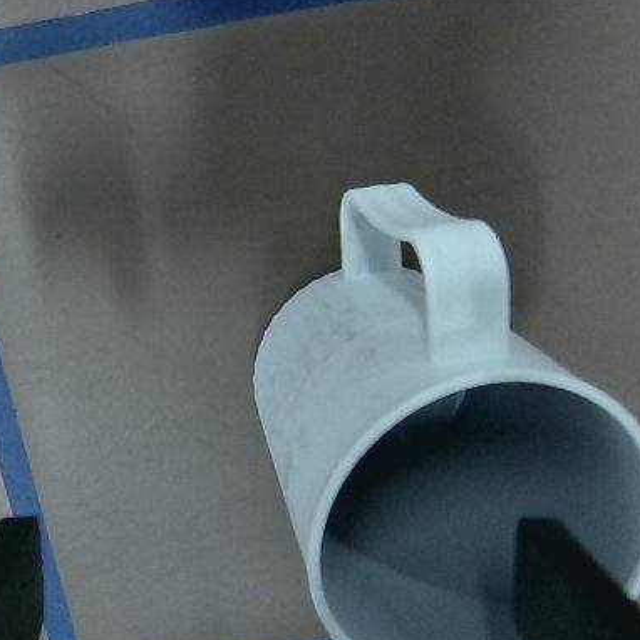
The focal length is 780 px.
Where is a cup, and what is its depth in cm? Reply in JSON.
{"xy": [421, 428], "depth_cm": 27.0}
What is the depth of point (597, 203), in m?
0.25
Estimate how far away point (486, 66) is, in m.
0.23
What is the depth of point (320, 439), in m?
0.18
